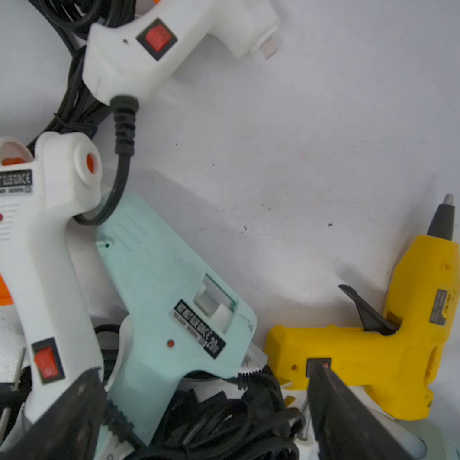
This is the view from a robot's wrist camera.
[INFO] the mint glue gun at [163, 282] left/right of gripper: Left.
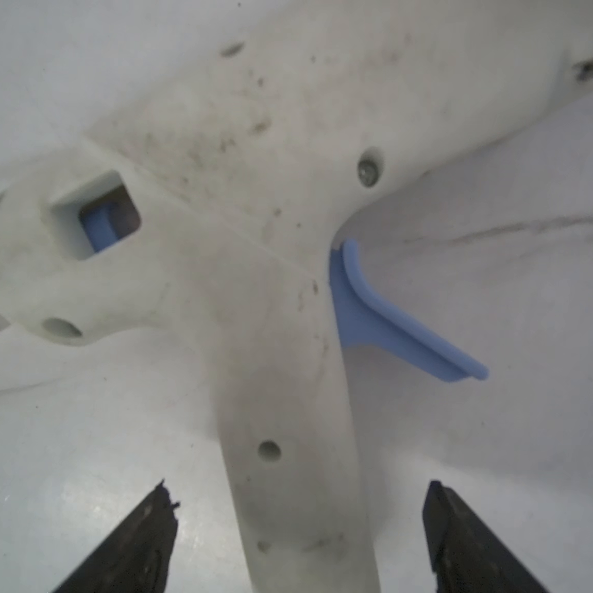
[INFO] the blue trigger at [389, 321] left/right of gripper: Right.
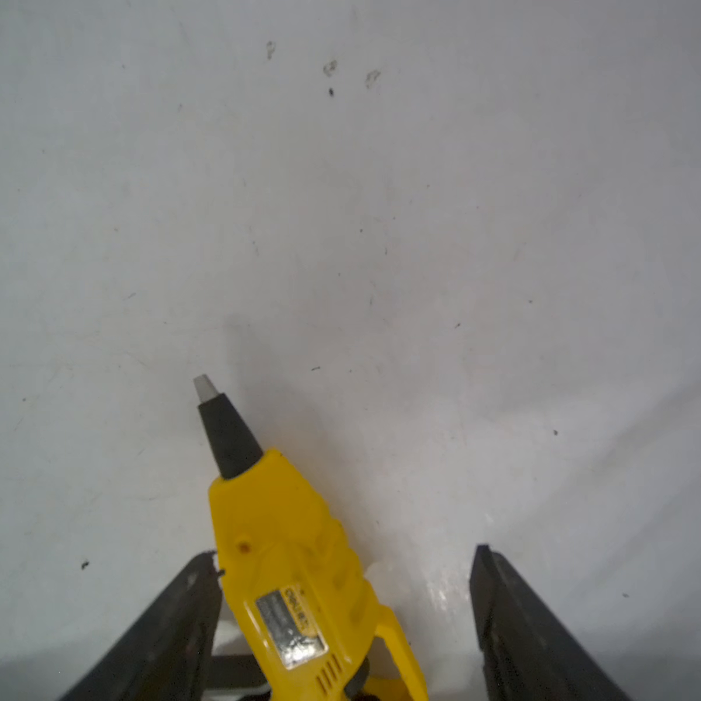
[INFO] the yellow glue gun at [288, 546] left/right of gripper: Left.
